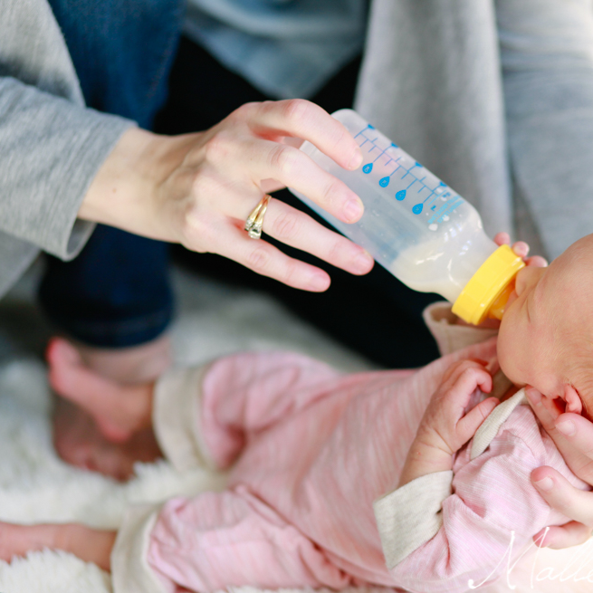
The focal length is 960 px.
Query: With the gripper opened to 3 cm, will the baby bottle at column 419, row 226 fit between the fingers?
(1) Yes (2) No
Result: (2) No
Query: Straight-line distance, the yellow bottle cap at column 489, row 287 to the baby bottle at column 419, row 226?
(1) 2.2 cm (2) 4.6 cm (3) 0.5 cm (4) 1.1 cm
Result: (2) 4.6 cm
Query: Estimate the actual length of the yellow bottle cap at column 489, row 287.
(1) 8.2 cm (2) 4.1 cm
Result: (2) 4.1 cm
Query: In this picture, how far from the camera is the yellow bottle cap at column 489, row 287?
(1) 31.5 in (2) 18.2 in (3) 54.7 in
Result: (2) 18.2 in
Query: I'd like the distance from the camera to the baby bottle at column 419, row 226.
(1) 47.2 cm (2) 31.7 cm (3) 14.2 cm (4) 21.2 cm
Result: (1) 47.2 cm
